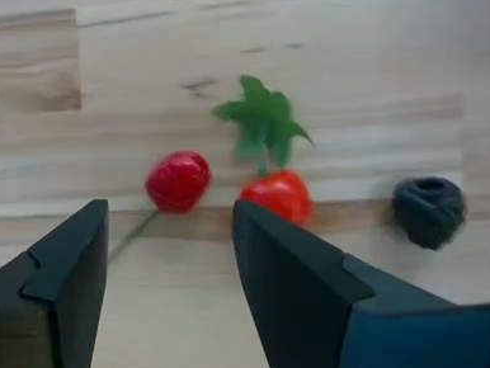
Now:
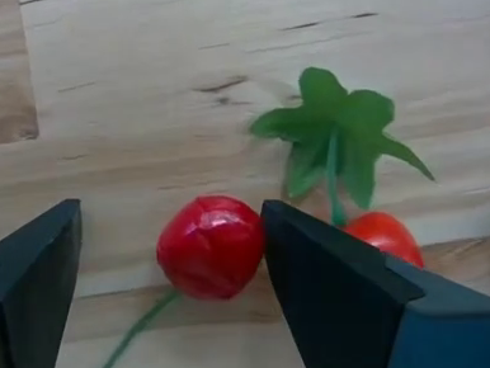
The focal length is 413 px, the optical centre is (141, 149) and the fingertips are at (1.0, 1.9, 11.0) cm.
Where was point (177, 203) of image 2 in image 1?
[162, 154]
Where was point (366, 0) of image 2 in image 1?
[296, 36]
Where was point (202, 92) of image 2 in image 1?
[185, 87]
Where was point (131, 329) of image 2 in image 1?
[127, 235]
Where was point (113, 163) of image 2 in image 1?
[127, 127]
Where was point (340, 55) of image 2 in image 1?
[277, 70]
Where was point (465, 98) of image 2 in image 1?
[360, 105]
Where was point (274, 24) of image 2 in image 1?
[237, 48]
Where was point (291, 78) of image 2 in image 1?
[238, 81]
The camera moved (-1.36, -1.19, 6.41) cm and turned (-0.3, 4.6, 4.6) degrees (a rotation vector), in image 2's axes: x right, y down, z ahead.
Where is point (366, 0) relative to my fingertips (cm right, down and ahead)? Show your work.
Same point in image 1: (296, 36)
Lens distortion: small
Corrected for the turn = (296, 36) rotated by (0.3, -4.6, -4.6) degrees = (250, 26)
Shift in x = 250 - 366 = -116 px
Pixels from centre = 250 - 141 = 109 px
Depth = (focal length · move right - pixels from centre · move ahead) / shift = (413 · (-1.36) - 109 · 6.41) / (-116) = (-561.68 - 698.69) / (-116) = -1260.37 / (-116) = 10.9 cm
Right of the camera = (x - centre x) · depth / focal length = (366 - 141) · 10.9 / 413 = 5.9 cm
Down from the camera = (y - centre y) · depth / focal length = (0 - 149) · 10.9 / 413 = -3.9 cm
From the fingertips = (right, down, depth) - fingertips = (5.9, -3.9, 10.9) - (1.0, 1.9, 11.0) = (4.9, -5.8, -0.1) cm
Between the fingers? no
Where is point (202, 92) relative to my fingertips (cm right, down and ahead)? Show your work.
Same point in image 1: (185, 87)
Lens distortion: small
Corrected for the turn = (185, 87) rotated by (0.3, -4.6, -4.6) degrees = (147, 83)
Shift in x = 147 - 202 = -55 px
Pixels from centre = 147 - 141 = 6 px
Depth = (focal length · move right - pixels from centre · move ahead) / shift = (413 · (-1.36) - 6 · 6.41) / (-55) = (-561.68 - 38.46) / (-55) = -600.14 / (-55) = 10.9 cm
Right of the camera = (x - centre x) · depth / focal length = (202 - 141) · 10.9 / 413 = 1.6 cm
Down from the camera = (y - centre y) · depth / focal length = (92 - 149) · 10.9 / 413 = -1.5 cm
From the fingertips = (right, down, depth) - fingertips = (1.6, -1.5, 10.9) - (1.0, 1.9, 11.0) = (0.6, -3.4, -0.1) cm
Between the fingers? no
